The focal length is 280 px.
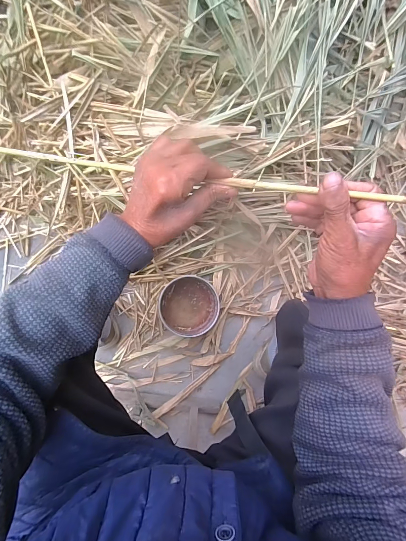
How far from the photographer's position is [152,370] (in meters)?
0.813

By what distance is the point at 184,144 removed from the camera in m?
0.298

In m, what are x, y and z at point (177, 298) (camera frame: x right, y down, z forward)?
(-0.072, 0.080, 0.810)

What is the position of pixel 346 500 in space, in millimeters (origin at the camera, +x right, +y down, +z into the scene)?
(138, 222, 275)

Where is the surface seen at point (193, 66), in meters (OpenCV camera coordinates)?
(-0.021, -0.456, 0.638)

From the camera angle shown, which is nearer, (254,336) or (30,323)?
(30,323)

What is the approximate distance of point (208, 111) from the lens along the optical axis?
0.611m

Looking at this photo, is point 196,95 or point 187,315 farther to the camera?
point 187,315

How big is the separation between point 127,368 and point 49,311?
0.583 metres

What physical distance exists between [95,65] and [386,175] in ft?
2.634

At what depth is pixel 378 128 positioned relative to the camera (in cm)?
72.1

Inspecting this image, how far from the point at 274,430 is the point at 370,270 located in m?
0.263

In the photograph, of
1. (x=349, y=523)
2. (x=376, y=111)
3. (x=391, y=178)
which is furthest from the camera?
(x=391, y=178)

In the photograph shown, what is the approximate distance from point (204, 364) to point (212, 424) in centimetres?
17.0

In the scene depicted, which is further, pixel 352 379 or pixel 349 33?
pixel 349 33

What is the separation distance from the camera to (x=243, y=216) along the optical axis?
76.3 cm

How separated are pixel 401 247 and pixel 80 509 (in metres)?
0.952

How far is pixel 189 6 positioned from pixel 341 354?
69.9 cm

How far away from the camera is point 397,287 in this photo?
84.2cm

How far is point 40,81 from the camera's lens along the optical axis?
25.09 inches

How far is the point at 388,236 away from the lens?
0.266m

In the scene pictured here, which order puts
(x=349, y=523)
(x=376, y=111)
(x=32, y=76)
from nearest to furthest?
(x=349, y=523) → (x=32, y=76) → (x=376, y=111)

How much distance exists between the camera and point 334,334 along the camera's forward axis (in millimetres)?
282
